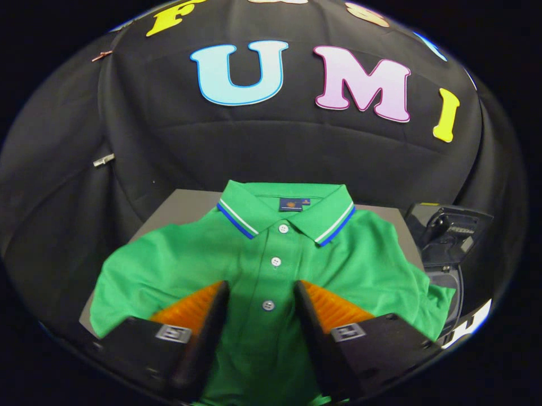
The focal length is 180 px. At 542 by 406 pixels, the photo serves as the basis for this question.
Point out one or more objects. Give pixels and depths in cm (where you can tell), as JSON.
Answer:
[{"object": "green polo shirt", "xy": [191, 265], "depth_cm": 15.0}, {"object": "grey table", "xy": [183, 206], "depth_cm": 26.1}, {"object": "washing machine", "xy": [449, 234]}]

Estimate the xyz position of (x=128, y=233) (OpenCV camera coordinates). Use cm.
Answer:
(-76.4, 18.4, 74.0)

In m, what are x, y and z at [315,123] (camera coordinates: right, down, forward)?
(0.155, -0.309, 0.551)

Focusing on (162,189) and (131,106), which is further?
(162,189)

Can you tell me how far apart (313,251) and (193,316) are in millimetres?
123

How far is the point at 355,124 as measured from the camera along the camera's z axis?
53.5 cm

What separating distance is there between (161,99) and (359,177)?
865 mm

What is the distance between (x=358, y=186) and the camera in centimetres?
70.2

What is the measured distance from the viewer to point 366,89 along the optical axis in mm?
433

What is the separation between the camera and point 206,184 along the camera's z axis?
29.36 inches

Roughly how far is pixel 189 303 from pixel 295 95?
635 millimetres

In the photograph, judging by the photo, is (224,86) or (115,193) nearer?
(224,86)

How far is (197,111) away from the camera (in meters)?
0.531

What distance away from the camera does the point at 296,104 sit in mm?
511

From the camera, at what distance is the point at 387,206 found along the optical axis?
75.9cm

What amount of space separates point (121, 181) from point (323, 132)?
91.4 centimetres

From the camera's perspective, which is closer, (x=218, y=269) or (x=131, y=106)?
(x=218, y=269)

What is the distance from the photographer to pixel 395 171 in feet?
2.080
